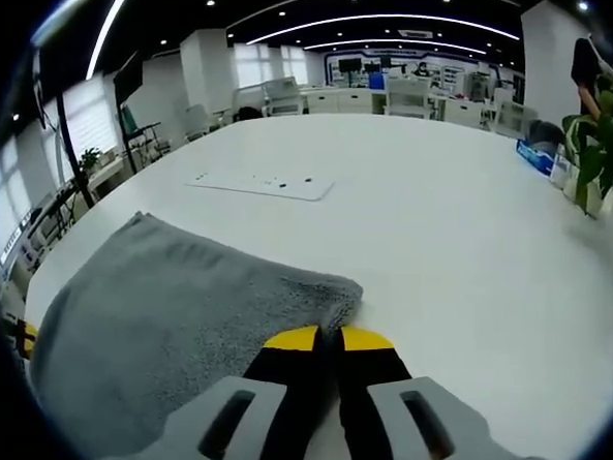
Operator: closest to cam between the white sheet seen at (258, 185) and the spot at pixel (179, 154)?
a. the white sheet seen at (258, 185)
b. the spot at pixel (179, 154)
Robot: a.
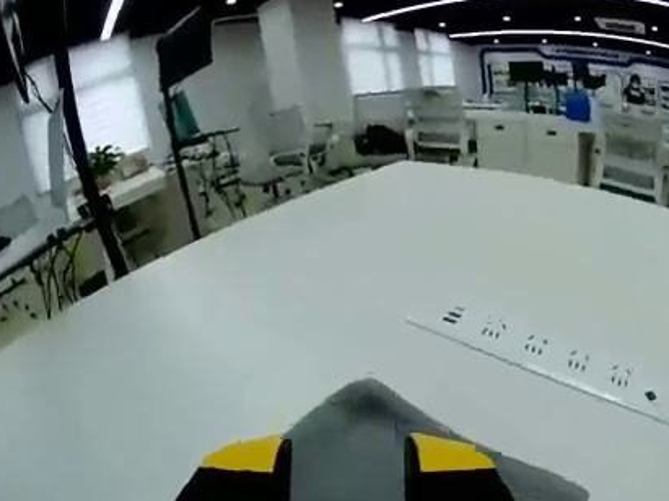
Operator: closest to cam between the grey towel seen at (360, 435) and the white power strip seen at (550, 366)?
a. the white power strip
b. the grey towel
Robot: b.
